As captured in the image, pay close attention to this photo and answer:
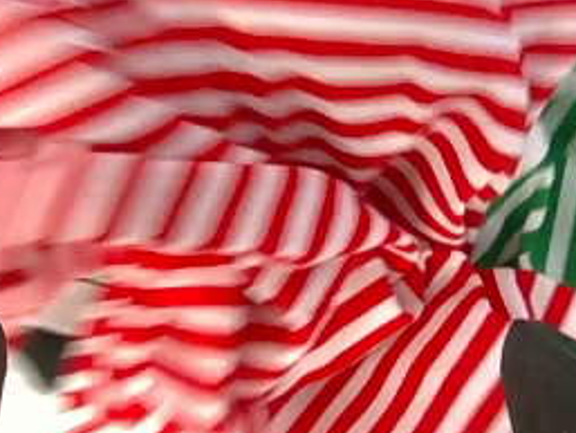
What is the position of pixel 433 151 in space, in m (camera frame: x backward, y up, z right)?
(-0.190, 0.014, 0.031)

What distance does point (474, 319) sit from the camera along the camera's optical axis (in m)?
0.209

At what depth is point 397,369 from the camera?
8.26 inches

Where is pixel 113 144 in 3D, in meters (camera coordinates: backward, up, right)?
(-0.179, 0.015, -0.036)

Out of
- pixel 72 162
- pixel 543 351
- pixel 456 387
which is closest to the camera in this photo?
pixel 543 351

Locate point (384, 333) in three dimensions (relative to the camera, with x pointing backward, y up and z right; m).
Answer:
(-0.208, -0.028, 0.023)

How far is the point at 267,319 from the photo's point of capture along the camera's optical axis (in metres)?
0.201

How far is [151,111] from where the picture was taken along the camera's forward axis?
0.580ft

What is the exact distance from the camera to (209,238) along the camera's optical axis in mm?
183

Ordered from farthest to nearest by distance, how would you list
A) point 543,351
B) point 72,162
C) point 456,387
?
1. point 456,387
2. point 72,162
3. point 543,351

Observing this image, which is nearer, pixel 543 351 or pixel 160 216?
pixel 543 351

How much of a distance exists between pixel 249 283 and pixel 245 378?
0.025 m

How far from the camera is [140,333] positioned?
0.214 metres

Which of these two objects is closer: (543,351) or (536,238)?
(543,351)

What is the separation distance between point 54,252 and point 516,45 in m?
0.109

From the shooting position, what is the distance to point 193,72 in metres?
0.177

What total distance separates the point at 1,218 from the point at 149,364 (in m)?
0.052

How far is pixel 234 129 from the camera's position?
184 millimetres

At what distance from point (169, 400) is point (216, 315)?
0.092ft

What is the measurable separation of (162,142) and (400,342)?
0.076 m

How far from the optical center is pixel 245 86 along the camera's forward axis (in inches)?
7.06

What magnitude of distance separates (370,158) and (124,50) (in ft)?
0.185
